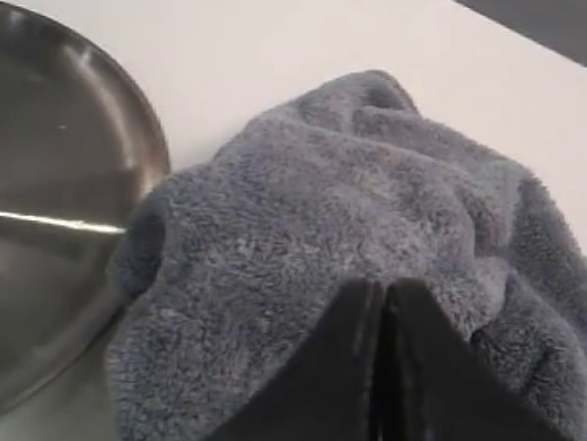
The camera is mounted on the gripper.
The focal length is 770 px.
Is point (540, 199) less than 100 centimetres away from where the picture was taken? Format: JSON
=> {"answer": true}
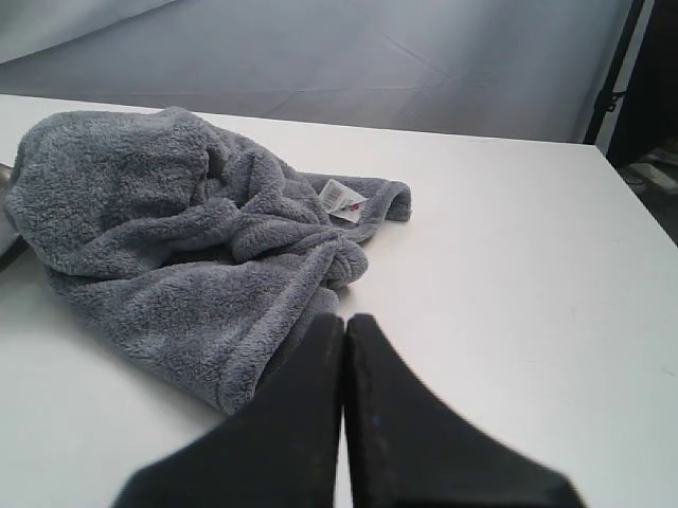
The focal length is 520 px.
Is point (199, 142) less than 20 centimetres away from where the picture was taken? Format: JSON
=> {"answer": false}
